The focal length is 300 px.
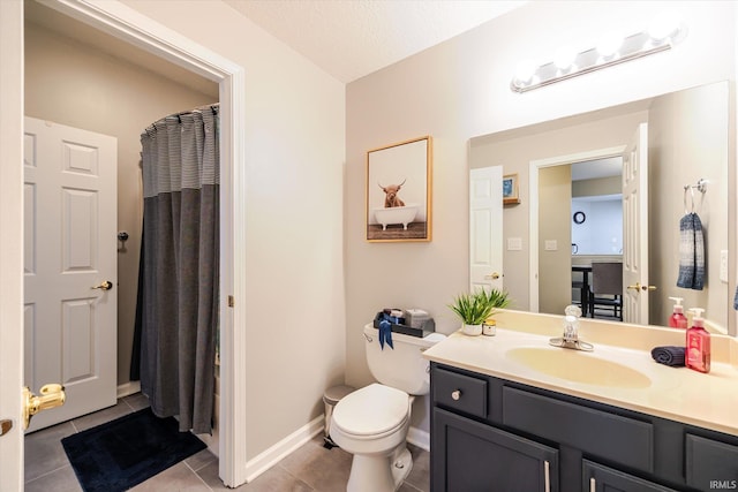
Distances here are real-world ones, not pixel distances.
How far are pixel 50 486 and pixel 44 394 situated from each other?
1.55 meters

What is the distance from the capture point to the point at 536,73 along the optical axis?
4.77 ft

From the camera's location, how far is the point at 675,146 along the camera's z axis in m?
1.23

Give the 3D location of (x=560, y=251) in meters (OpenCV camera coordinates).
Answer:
(0.94, 0.03, 1.49)

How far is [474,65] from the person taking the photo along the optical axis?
1653mm

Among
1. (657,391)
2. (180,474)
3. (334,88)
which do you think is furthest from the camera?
(334,88)

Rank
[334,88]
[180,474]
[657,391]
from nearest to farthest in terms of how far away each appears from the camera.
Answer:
1. [657,391]
2. [180,474]
3. [334,88]

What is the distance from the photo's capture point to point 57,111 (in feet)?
6.84

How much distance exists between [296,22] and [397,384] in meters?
2.06

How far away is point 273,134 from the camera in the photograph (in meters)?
1.74

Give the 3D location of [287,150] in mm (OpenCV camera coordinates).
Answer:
(-486, -573, 1822)

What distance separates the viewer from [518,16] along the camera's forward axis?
1520 millimetres

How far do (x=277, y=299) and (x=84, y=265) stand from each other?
1.51 metres

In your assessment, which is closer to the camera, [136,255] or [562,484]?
[562,484]

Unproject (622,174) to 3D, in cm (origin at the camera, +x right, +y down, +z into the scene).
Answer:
(110, -31, 132)

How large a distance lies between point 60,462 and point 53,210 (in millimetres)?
1512

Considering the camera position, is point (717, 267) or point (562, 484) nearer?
point (562, 484)

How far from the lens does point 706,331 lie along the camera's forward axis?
1.06m

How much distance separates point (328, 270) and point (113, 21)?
1559mm

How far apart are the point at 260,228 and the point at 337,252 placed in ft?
2.14

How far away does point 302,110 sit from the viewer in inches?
75.4

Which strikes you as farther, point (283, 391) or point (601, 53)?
point (283, 391)

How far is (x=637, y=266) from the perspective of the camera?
1307 mm
